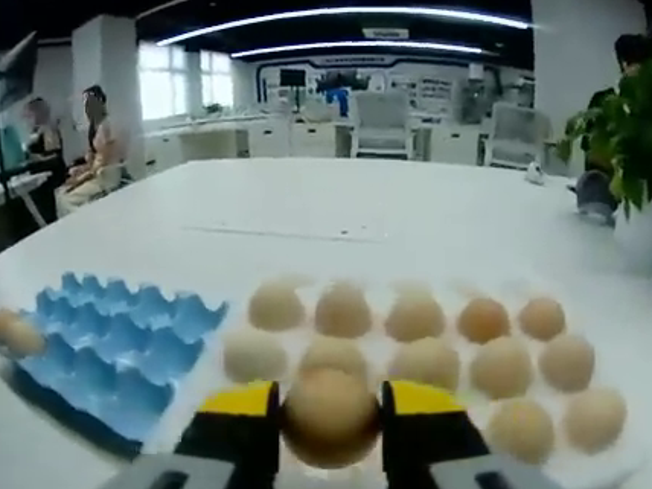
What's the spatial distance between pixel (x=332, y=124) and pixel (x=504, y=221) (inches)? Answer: approx. 86.2 in
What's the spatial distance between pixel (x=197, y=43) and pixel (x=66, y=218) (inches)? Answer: approx. 240.5 in
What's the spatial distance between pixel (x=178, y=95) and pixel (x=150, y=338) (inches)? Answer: approx. 245.1 in
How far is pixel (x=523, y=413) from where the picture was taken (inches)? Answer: approx. 5.0 in
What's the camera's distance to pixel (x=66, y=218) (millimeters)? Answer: approx. 582 mm
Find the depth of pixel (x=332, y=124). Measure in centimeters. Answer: approx. 245.1 cm
